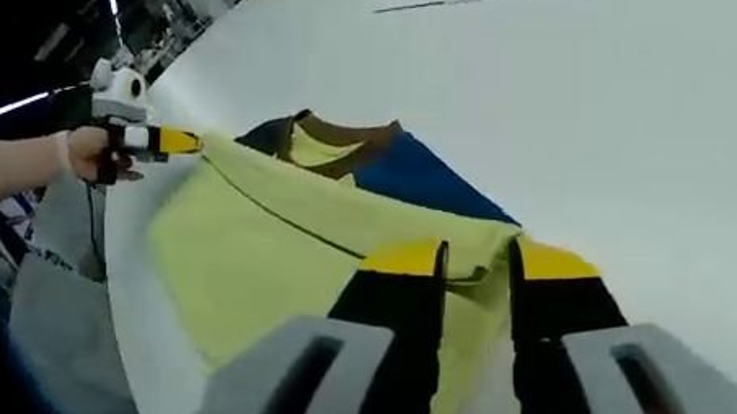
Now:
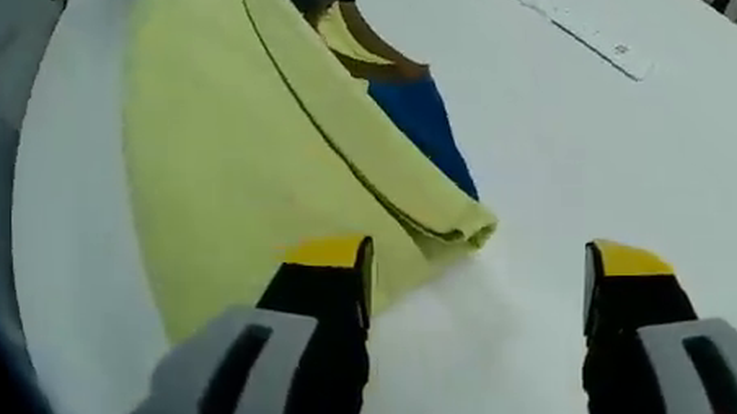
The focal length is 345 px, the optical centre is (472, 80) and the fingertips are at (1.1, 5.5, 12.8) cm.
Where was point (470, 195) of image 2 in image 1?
[490, 217]
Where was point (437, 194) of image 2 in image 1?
[457, 238]
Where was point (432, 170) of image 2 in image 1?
[443, 217]
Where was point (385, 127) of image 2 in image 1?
[384, 207]
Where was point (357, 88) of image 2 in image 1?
[345, 187]
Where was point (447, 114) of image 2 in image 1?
[435, 154]
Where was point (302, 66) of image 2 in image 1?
[293, 199]
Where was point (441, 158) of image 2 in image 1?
[447, 201]
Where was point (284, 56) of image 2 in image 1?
[276, 201]
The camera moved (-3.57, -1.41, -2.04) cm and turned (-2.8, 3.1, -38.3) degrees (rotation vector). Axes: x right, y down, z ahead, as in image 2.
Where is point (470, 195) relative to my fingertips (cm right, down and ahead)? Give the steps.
In image 1: (490, 217)
Lens distortion: small
With the camera's turn undone = (490, 217) rotated by (2.8, -3.1, 38.3) degrees = (390, 176)
Disparity in x = 390 - 470 = -80 px
Pixels from centre = 390 - 472 = -82 px
Depth = (focal length · move right - pixels from centre · move ahead) / disparity = (345 · (-3.57) - (-82) · (-2.04)) / (-80) = (-1231.65 - 167.28) / (-80) = -1398.93 / (-80) = 17.5 cm
Right of the camera ≈ -0.1 cm
Down from the camera ≈ 6.1 cm
From the fingertips = (right, down, depth) - fingertips = (-0.1, 6.1, 17.5) - (1.1, 5.5, 12.8) = (-1.2, 0.6, 4.7) cm
If I closed now, would that point be between the fingertips? no
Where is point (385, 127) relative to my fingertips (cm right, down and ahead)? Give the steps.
In image 1: (384, 207)
Lens distortion: too large to triangulate
Estimated depth ≈ 19.0 cm
Right of the camera ≈ -4.9 cm
Down from the camera ≈ 2.7 cm
From the fingertips = (right, down, depth) - fingertips = (-4.9, 2.7, 19.0) - (1.1, 5.5, 12.8) = (-6.0, -2.8, 6.2) cm
If I closed now, would that point be between the fingertips? no
